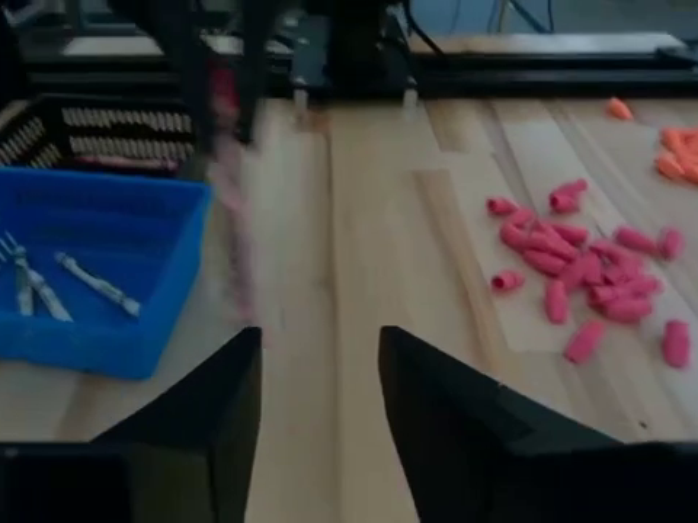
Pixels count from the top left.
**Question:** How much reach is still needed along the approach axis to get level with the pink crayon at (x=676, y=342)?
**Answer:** ~4.9 inches

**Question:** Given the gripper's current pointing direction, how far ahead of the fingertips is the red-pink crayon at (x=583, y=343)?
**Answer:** ~4.9 inches

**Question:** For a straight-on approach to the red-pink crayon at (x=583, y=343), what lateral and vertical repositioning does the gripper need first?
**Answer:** Right: 6.0 inches, down: 2.9 inches

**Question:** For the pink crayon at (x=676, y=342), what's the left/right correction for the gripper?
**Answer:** Right: 7.9 inches

